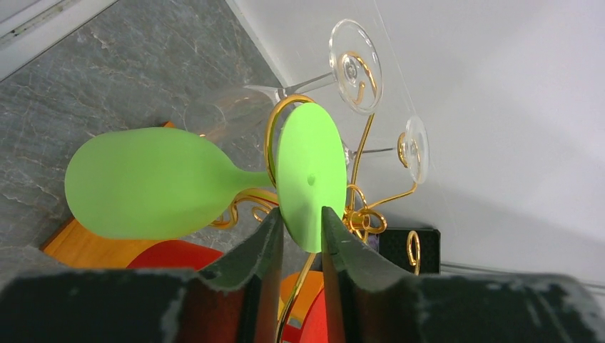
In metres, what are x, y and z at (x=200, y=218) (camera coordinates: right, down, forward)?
(-0.059, 0.025, 0.169)

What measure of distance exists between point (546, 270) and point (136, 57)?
3.792 ft

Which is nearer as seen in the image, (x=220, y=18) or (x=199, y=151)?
(x=199, y=151)

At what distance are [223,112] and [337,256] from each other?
493 mm

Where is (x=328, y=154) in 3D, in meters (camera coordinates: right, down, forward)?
(0.011, -0.009, 0.165)

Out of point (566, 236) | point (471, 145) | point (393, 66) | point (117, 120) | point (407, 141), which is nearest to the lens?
point (407, 141)

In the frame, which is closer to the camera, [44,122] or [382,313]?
[382,313]

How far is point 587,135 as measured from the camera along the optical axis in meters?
0.542

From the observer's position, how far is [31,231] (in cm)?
32.7

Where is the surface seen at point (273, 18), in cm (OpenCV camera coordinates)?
(-6.4, -29.1, 58.0)

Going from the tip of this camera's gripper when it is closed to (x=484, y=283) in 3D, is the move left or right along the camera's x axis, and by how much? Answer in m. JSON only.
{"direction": "right", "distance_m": 0.021}

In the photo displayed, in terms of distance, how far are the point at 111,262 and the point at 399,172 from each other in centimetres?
65.7

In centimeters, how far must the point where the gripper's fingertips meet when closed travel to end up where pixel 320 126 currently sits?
4.4

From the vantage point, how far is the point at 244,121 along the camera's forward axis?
574 mm

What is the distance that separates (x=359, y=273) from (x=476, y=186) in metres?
0.781

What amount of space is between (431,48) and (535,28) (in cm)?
14.2

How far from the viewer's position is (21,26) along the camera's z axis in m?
0.334

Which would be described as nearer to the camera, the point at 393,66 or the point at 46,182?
the point at 46,182

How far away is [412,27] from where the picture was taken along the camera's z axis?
1.656ft

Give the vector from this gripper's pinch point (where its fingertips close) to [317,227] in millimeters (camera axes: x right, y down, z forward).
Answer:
(7, 9, 3)

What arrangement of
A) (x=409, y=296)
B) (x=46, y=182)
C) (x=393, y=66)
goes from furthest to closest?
(x=393, y=66), (x=46, y=182), (x=409, y=296)

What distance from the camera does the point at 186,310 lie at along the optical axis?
31mm

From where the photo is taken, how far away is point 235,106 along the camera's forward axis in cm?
55.8

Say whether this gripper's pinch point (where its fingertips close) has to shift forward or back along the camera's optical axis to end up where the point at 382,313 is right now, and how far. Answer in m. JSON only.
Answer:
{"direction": "back", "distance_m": 0.112}

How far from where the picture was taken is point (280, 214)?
0.414ft

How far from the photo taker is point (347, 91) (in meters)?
0.227

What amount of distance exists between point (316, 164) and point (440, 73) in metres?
0.490
